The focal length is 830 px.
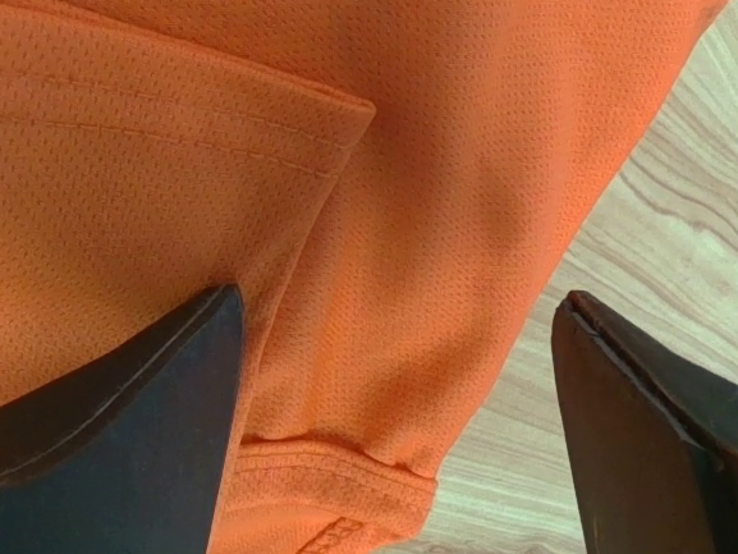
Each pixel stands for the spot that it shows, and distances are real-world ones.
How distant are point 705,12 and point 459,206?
0.248 ft

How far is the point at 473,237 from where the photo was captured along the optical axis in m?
0.17

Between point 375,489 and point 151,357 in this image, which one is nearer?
point 151,357

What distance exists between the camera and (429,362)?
0.18m

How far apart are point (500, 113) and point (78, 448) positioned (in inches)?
4.15

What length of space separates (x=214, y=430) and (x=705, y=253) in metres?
0.17

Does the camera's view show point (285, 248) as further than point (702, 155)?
No

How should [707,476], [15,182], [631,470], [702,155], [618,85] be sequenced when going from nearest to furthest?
[707,476] → [631,470] → [15,182] → [618,85] → [702,155]

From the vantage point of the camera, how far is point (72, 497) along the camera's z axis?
0.255 feet

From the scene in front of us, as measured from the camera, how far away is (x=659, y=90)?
18.2cm

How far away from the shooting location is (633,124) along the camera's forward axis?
0.18 m

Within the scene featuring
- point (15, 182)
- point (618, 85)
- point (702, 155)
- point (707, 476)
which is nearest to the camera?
point (707, 476)

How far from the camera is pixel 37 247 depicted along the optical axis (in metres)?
0.13

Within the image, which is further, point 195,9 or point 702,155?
point 702,155

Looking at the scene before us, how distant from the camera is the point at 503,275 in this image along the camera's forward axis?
0.570 ft

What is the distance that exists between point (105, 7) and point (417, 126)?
0.06 meters

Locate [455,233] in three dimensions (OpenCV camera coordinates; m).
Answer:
(0.017, -0.009, 0.164)

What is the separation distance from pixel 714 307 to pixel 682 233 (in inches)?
1.90

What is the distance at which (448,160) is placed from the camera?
0.517 feet

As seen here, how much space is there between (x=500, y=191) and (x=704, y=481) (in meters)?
0.10

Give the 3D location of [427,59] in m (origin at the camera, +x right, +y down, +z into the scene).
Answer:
(0.011, -0.039, 0.146)

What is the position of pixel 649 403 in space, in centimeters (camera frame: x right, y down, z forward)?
(3.1, 1.4, 9.1)

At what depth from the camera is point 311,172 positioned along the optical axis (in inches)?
5.79
